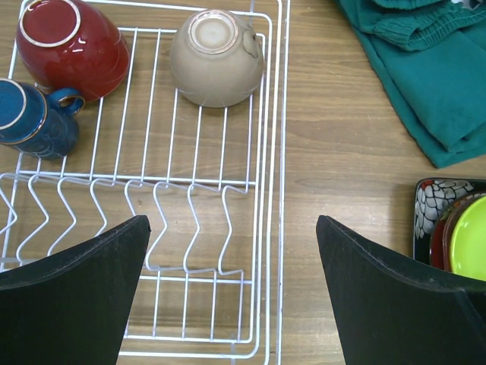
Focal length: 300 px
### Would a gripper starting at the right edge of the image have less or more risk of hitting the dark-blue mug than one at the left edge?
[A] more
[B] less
[B] less

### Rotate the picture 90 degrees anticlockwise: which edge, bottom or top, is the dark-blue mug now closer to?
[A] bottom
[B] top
[A] bottom

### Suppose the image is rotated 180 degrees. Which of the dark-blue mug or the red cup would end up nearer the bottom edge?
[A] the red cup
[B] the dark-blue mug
[A] the red cup

